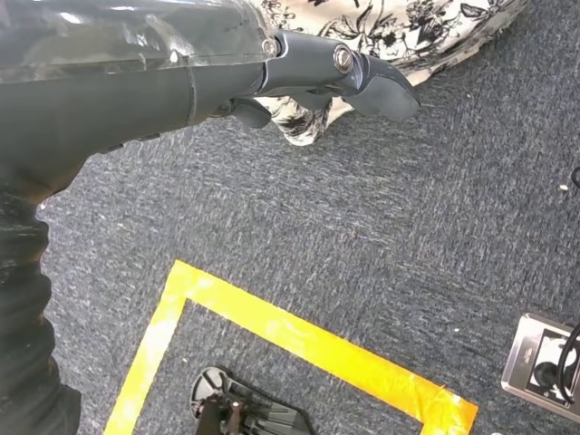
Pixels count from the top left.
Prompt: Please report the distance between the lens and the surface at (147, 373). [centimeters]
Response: 75.2 cm

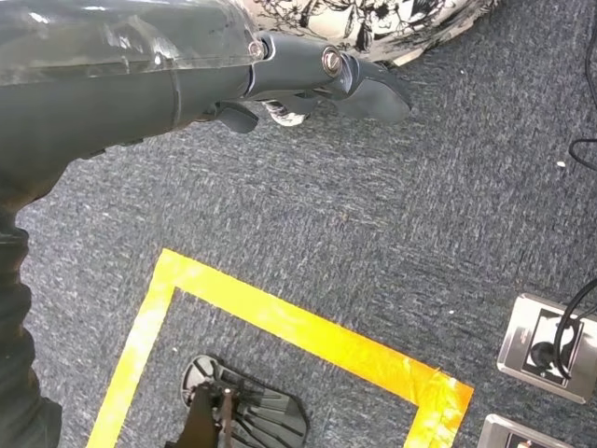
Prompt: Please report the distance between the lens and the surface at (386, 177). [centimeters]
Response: 64.8 cm

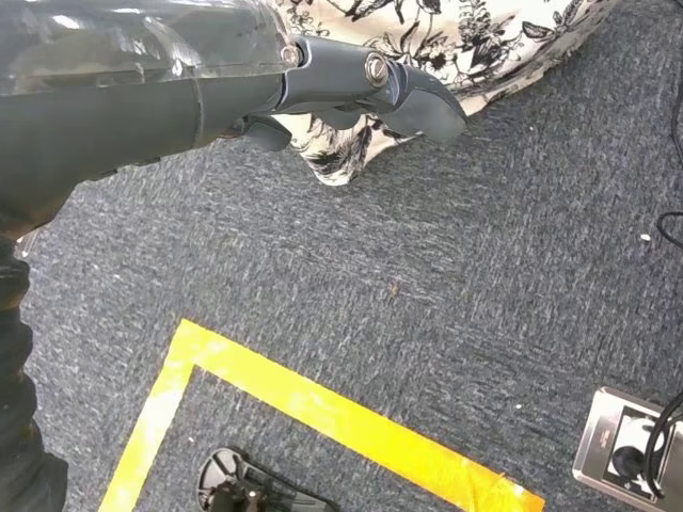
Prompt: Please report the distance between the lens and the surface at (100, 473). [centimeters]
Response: 73.9 cm

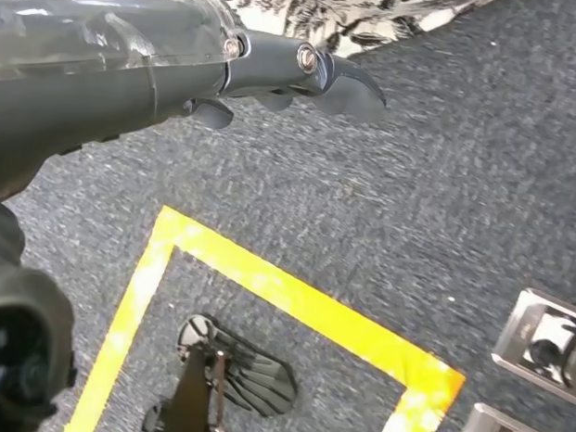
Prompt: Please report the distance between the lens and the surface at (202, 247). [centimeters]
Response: 71.8 cm

